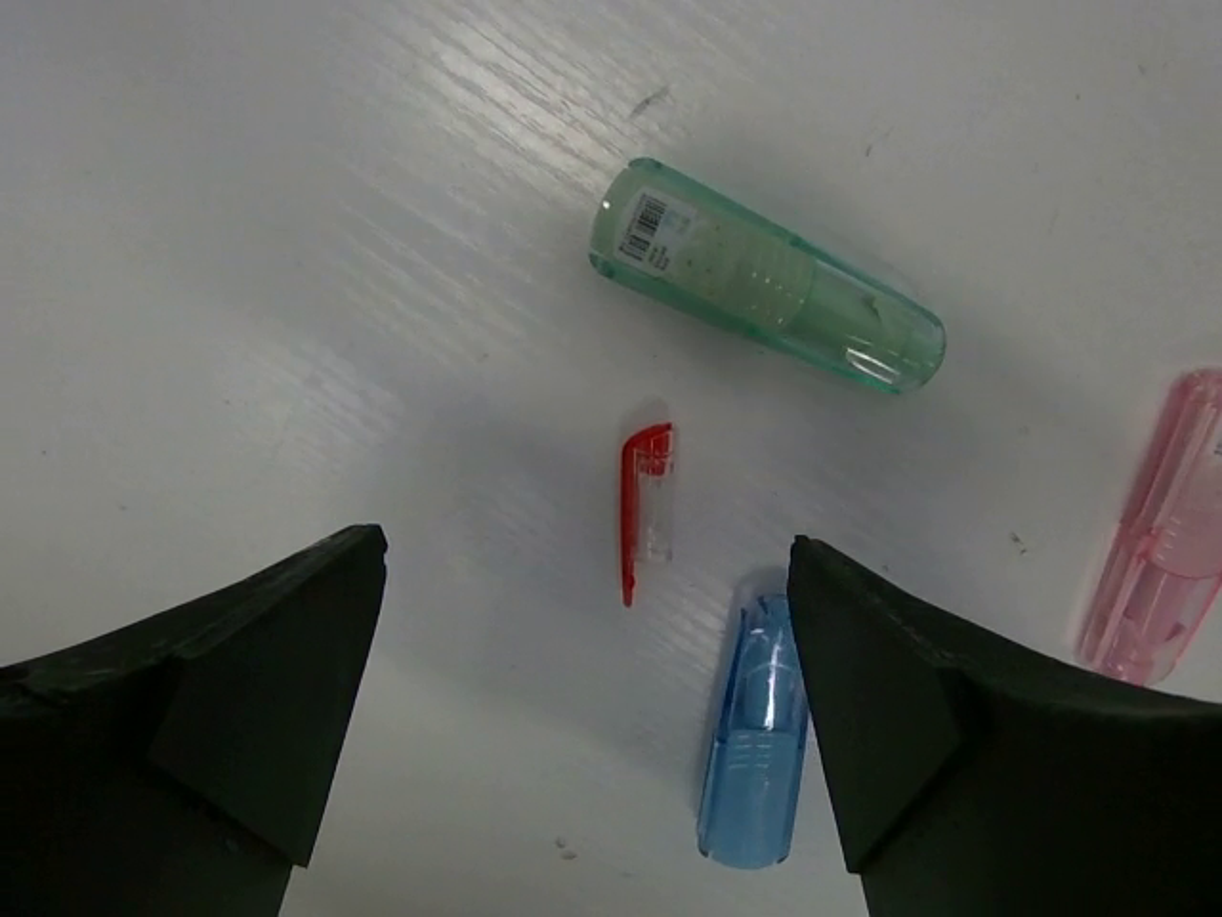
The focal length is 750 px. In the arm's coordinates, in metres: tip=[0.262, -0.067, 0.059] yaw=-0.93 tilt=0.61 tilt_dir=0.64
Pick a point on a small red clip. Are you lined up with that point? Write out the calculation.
Small red clip: pixel (648, 505)
Going straight down, the gripper lands at: (588, 484)
Gap right in the image ≈ 0.015 m
Gap up in the image ≈ -0.005 m
Image right, in the arm's axes = (cos(yaw), sin(yaw)) = (cos(-0.93), sin(-0.93)) = (0.598, -0.802)
Image up, in the arm's axes = (-sin(yaw), cos(yaw)) = (0.802, 0.598)
Move = gap right × image right + gap up × image up = 0.015 × (0.598, -0.802) + (-0.005) × (0.802, 0.598) = (0.005, -0.015) m
Goal = tip + move = (0.262, -0.067) + (0.005, -0.015) = (0.267, -0.082) m
Distance to move = √(0.005² + (-0.015)²) = 0.016 m
Lined up (within 0.02 m)? 0.016 < 0.02, so yes
